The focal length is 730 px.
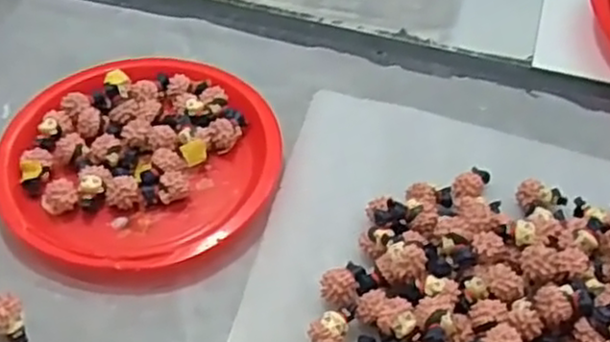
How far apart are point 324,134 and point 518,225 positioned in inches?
6.06

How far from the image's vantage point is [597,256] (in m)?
0.432

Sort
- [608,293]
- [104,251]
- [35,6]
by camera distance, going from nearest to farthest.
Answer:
[608,293] → [104,251] → [35,6]

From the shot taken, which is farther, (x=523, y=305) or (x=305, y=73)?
(x=305, y=73)

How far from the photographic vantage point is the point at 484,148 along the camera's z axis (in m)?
0.510

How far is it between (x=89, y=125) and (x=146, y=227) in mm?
91

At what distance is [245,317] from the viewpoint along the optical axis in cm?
41.0

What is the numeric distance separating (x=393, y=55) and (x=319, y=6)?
0.089 m

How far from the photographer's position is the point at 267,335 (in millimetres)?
405

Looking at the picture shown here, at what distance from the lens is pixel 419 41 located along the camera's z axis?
60.3 cm

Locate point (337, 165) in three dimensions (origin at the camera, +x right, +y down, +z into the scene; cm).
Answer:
(2.3, -0.4, 49.9)

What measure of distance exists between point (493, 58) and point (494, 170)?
0.141 m

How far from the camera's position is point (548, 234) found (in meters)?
0.434

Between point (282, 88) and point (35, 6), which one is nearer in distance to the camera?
point (282, 88)

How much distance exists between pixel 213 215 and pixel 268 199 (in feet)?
0.121

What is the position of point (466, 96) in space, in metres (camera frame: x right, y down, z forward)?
(0.125, -0.058, 0.560)

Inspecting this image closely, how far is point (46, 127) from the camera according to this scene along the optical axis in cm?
50.3

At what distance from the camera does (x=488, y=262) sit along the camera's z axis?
0.426 metres

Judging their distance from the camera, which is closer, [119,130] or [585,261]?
[585,261]

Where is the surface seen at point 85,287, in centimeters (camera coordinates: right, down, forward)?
(-13.4, 7.1, 44.4)

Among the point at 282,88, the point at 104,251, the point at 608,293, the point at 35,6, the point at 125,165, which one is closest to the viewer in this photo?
the point at 608,293

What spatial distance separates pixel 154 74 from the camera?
539 mm

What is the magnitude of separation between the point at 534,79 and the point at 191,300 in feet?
1.087
